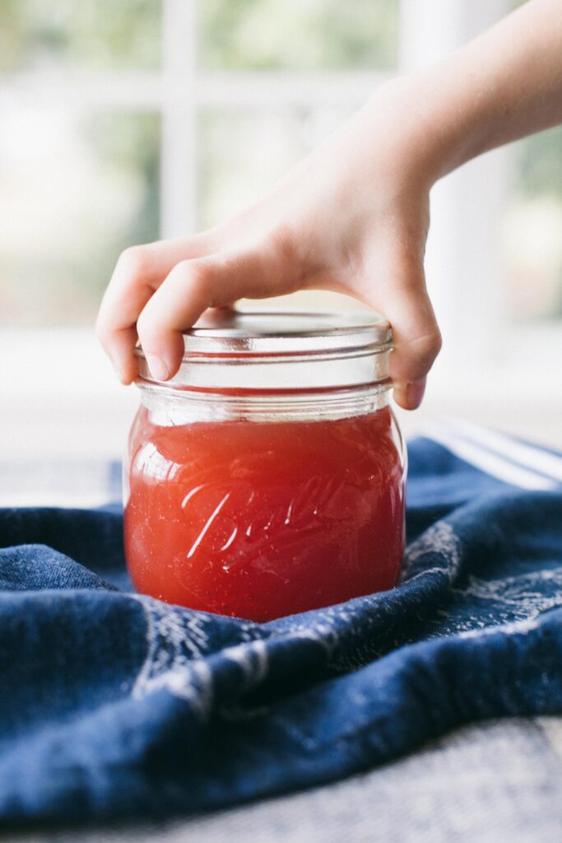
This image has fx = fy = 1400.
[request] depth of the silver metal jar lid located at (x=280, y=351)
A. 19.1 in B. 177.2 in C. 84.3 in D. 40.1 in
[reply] A
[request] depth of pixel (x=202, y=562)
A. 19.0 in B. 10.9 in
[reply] A
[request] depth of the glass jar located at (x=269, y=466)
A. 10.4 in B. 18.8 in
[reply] B
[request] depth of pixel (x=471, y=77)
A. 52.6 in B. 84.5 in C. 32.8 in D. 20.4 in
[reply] D
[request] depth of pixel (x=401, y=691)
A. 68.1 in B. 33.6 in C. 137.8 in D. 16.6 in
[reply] D
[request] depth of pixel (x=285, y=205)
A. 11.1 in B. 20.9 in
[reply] B
